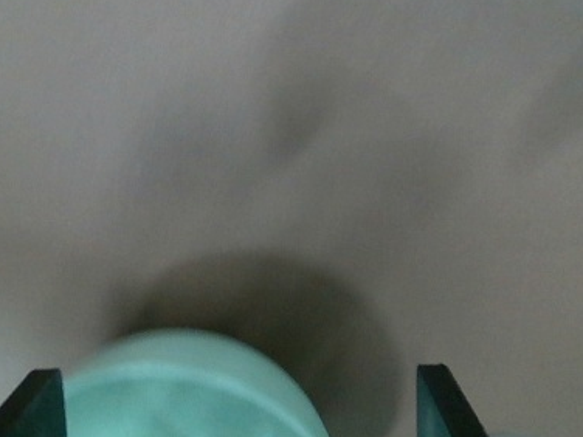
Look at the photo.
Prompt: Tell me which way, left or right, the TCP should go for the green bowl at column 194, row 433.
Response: left

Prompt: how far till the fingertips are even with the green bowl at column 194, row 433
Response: around 77 mm

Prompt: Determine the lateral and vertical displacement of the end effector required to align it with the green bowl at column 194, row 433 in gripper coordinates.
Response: left: 25 mm and down: 65 mm

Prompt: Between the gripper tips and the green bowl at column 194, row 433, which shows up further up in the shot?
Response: the gripper tips

